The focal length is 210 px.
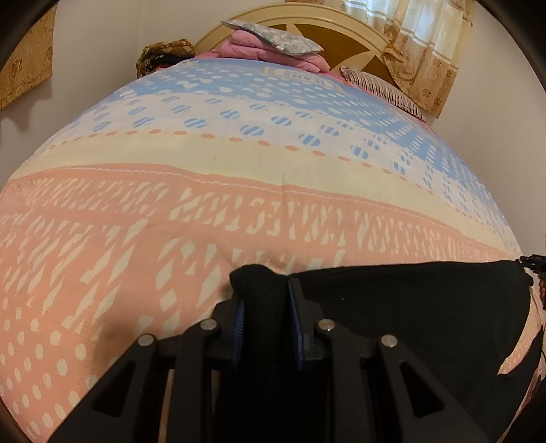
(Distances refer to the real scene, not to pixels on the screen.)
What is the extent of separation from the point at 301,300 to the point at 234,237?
6.8 cm

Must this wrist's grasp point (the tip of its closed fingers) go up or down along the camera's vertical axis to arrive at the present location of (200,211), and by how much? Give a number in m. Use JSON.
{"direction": "up", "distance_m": 0.051}

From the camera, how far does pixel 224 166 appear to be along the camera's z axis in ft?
0.61

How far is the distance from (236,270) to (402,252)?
154 millimetres

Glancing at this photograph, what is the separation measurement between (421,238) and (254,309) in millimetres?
202

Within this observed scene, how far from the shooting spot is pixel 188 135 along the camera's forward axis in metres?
0.21

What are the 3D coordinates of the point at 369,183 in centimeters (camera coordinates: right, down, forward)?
(12.1, -6.0, 22.3)

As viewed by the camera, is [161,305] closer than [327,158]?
Yes

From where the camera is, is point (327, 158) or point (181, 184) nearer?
point (181, 184)

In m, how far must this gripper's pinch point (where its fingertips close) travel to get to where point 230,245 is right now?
0.04

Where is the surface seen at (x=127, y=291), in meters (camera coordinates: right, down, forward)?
(-0.079, 0.033, 0.098)

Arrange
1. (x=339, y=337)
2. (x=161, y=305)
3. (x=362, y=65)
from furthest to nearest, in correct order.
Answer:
(x=362, y=65) → (x=161, y=305) → (x=339, y=337)

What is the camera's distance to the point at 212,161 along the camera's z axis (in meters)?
0.19

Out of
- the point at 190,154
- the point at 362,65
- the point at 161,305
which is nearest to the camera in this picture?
the point at 161,305

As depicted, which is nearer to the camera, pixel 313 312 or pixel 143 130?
pixel 313 312

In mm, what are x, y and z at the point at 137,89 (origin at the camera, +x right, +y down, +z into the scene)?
(-286, -319, 315)

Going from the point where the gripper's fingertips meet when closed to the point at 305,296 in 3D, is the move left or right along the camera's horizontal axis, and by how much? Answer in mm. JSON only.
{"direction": "right", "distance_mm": 22}

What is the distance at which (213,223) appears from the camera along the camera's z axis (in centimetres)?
14.4

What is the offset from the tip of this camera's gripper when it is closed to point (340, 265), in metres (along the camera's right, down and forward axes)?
(0.053, -0.012, 0.014)

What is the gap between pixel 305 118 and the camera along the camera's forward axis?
30.4 cm

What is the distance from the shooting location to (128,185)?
0.15 meters

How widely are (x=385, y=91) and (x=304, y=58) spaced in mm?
623

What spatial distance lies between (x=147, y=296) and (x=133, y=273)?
1.8 centimetres

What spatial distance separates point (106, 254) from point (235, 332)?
0.10 m

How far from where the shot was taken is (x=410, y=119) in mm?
794

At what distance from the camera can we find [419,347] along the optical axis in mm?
94

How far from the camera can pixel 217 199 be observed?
158 mm
